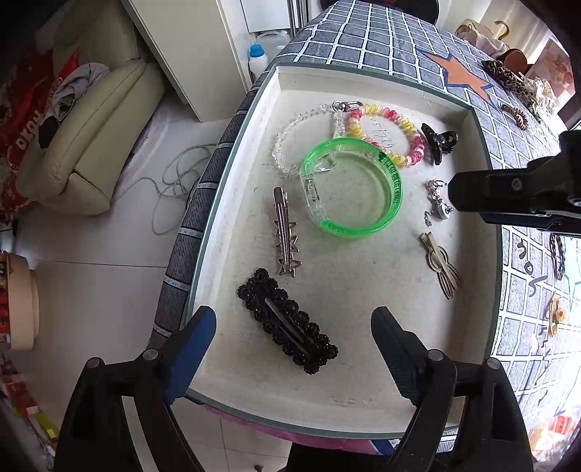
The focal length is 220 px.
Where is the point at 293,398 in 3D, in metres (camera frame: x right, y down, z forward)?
(0.000, 0.111, 0.139)

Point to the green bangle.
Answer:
(354,189)

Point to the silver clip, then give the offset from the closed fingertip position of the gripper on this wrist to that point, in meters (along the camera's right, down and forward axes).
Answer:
(285,232), offset (-0.005, -0.045, 0.026)

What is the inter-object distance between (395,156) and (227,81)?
2.720 feet

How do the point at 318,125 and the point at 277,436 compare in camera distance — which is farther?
the point at 318,125

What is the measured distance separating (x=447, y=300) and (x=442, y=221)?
0.209ft

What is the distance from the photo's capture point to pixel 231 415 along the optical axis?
4.41 inches

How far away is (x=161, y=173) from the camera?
2.767 ft

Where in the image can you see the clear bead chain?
(294,145)

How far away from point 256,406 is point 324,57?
37.2 centimetres

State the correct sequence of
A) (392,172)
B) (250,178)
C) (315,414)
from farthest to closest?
1. (250,178)
2. (392,172)
3. (315,414)

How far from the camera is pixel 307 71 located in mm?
171

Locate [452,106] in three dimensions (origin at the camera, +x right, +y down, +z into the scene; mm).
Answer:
(165, -146, 151)

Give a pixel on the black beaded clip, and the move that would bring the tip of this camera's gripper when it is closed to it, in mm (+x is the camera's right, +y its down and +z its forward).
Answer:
(287, 327), offset (-3, 18, 14)

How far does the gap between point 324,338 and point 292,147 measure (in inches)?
6.00

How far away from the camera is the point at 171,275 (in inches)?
6.54

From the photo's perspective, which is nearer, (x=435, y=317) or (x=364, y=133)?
(x=435, y=317)

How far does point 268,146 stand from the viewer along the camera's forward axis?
18.1 cm

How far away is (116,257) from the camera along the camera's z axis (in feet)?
2.58

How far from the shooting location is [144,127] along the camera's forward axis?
83.9 centimetres

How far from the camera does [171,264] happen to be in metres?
0.17

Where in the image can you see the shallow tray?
(483, 225)

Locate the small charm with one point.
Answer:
(438, 203)
